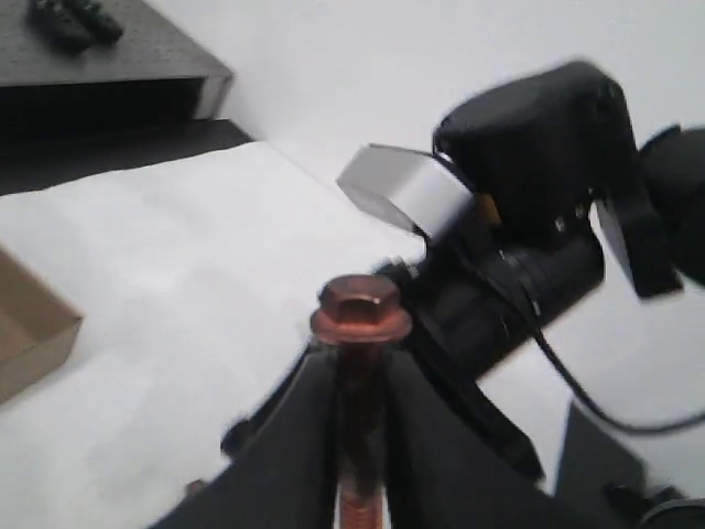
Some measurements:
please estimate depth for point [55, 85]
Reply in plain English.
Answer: The z-distance from the camera to point [55, 85] is 550 millimeters.
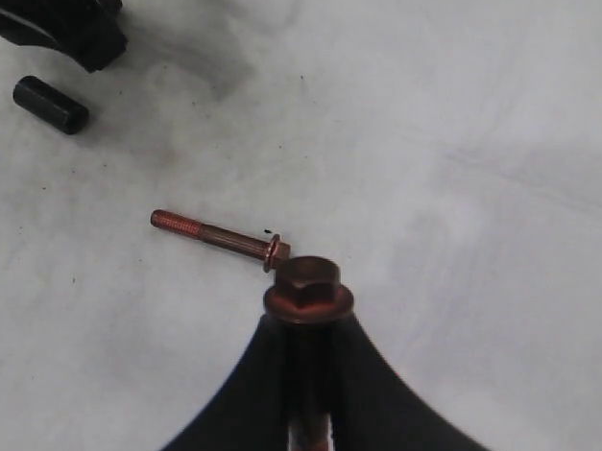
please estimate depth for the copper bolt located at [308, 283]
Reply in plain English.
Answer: The z-distance from the camera to the copper bolt located at [308, 283] is 95 millimeters.
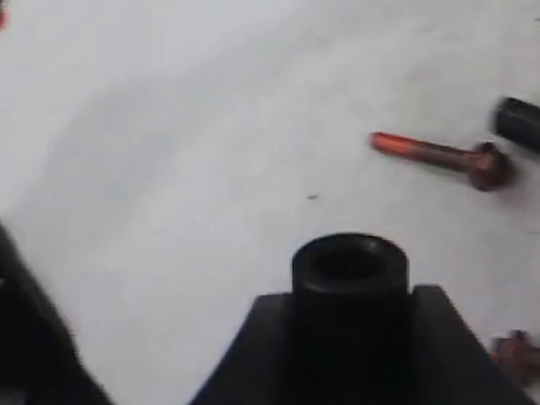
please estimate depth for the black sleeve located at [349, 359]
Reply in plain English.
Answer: The z-distance from the camera to the black sleeve located at [349, 359] is 104 millimeters.
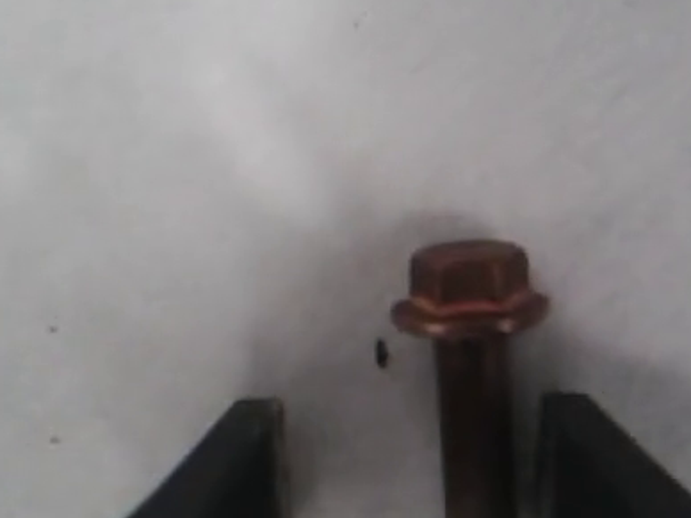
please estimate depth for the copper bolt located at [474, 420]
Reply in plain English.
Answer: The z-distance from the camera to the copper bolt located at [474, 420] is 118 millimeters.
